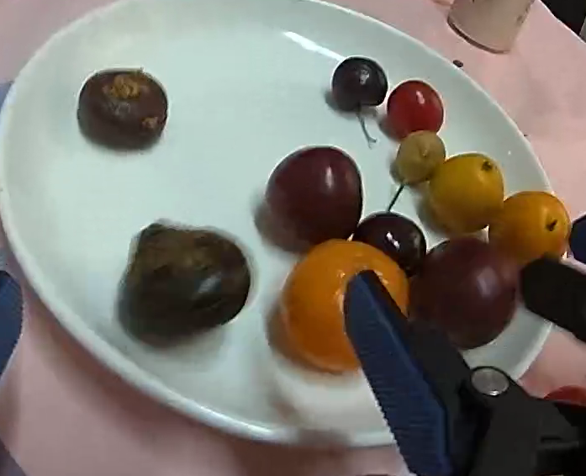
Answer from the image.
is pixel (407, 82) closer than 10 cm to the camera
No.
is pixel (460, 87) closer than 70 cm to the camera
Yes.
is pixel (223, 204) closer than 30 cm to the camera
Yes.
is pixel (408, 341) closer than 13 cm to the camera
Yes.
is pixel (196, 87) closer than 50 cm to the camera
Yes.
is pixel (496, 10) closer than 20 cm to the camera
No.
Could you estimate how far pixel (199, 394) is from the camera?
About 13.8 cm.
